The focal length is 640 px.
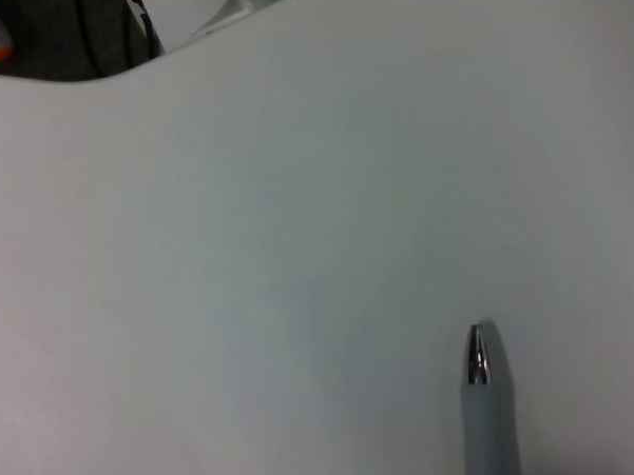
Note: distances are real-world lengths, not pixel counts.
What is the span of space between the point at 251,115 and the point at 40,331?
9.1 cm

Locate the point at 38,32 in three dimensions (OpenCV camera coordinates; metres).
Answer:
(-0.429, -0.317, 1.006)

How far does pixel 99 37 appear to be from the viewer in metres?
1.00

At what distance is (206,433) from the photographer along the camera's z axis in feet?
0.62

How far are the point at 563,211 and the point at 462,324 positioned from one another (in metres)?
0.04

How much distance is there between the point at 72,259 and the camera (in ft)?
0.65

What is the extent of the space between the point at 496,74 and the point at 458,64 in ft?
0.04

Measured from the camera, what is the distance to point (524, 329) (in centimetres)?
18.6

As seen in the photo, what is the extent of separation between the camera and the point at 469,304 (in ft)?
0.61

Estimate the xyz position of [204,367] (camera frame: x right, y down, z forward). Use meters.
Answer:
(-0.034, 0.039, 0.192)

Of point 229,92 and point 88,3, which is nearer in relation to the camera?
point 229,92

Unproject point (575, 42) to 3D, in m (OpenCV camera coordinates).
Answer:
(0.077, -0.058, 0.191)

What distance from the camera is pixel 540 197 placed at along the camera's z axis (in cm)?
18.9

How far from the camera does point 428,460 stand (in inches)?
7.30

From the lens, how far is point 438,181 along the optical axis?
0.627ft

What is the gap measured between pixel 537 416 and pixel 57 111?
170 millimetres

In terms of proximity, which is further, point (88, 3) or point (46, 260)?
point (88, 3)

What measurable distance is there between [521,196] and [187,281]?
0.338 ft

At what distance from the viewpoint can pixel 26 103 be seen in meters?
0.20

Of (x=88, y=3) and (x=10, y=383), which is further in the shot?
(x=88, y=3)

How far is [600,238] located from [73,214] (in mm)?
158
